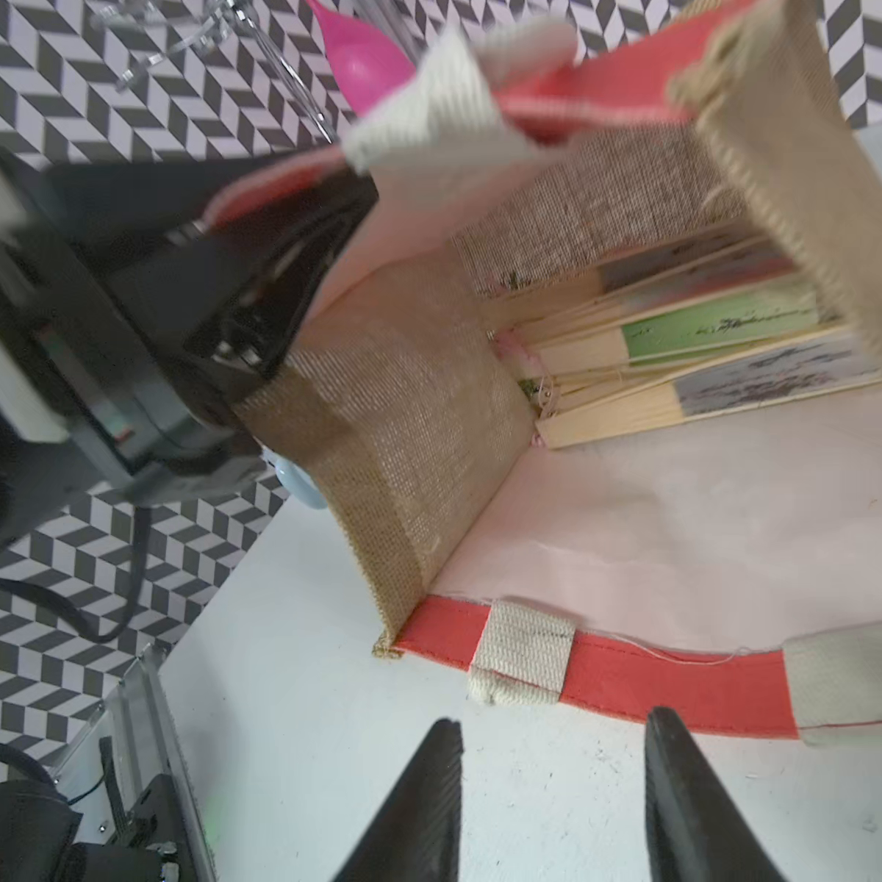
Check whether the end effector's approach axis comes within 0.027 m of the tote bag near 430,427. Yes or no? no
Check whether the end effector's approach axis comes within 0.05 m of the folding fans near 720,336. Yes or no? no
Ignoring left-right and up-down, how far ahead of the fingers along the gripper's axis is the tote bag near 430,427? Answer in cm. approx. 15.6 cm
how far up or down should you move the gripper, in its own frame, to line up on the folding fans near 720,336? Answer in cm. up: 2.3 cm
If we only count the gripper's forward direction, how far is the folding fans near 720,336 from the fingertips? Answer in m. approx. 0.190 m
